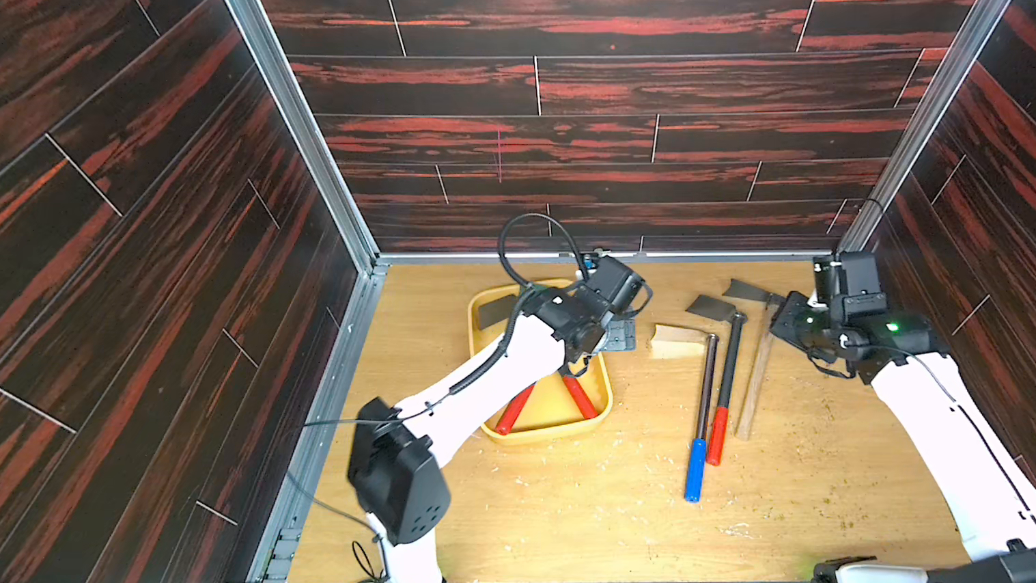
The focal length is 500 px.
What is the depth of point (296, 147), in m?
0.980
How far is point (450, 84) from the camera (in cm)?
89.9
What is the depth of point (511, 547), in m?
0.821
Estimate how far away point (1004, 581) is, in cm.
38.5
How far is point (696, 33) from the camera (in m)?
0.842
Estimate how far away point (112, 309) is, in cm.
59.0
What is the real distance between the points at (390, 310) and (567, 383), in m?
0.473
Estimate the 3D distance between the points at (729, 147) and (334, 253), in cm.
87.9
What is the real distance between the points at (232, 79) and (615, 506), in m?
0.935
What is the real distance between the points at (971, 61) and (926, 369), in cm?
70.0
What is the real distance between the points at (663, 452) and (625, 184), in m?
0.567
